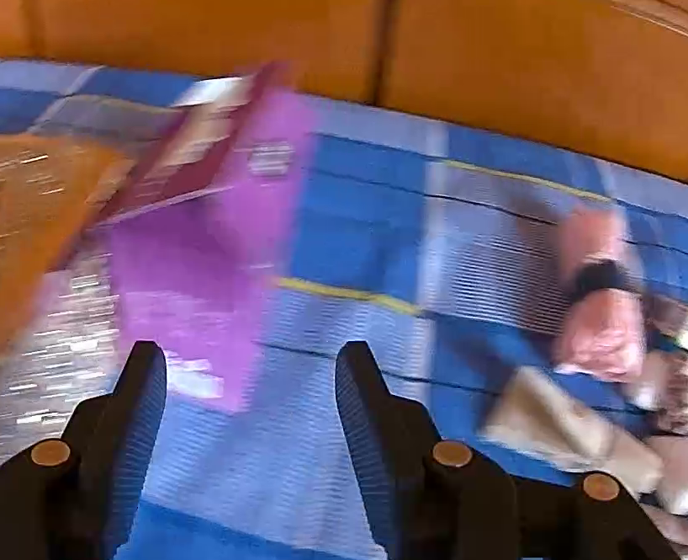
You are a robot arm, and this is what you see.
Which one is closer up, the point at <542, 148> or the point at <373, 252>? Reply in plain English.
the point at <373, 252>

Which one is closer up, the point at <474, 376> or the point at <409, 78>? Reply in plain English.
the point at <474, 376>

Which one is closer up, the point at <565, 143> or the point at <249, 543>? Reply in plain English.
the point at <249, 543>

